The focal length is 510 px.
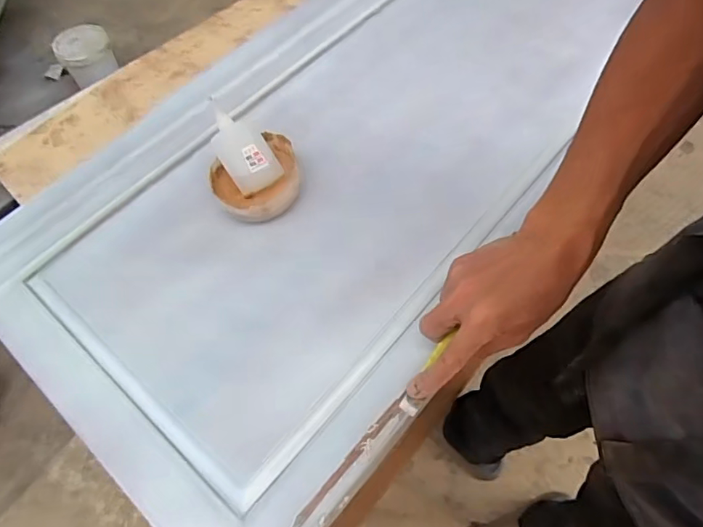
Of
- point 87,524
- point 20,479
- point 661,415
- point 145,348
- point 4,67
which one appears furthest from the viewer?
point 4,67

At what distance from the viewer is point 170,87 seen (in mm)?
735

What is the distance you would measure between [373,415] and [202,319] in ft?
0.617

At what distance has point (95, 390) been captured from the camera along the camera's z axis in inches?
17.96

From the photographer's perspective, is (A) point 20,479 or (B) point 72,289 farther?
(A) point 20,479

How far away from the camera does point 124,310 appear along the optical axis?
0.498 meters

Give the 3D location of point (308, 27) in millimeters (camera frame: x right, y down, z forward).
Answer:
(-59, -320, 694)

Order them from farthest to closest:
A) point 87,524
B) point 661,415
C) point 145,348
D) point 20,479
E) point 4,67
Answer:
point 4,67 > point 20,479 > point 87,524 > point 145,348 > point 661,415

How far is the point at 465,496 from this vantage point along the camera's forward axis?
111.0 centimetres

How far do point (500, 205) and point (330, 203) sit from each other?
0.575 ft

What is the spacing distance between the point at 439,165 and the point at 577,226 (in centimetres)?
19.9

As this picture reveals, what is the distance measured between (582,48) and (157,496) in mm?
696

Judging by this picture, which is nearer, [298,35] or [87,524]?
[298,35]

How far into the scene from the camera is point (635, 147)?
0.367 m

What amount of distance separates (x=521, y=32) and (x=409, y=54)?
0.160 metres

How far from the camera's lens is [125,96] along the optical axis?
2.382 ft

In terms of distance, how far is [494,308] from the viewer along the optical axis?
1.261 ft

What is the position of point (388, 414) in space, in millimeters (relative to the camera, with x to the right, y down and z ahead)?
(30, 125, 425)

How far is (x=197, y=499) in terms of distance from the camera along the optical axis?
0.405 metres

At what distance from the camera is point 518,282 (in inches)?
15.30

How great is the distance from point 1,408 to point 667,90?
4.793 feet

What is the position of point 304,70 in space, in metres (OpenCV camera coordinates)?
(-0.061, -0.253, 0.667)

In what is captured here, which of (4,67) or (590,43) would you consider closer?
(590,43)
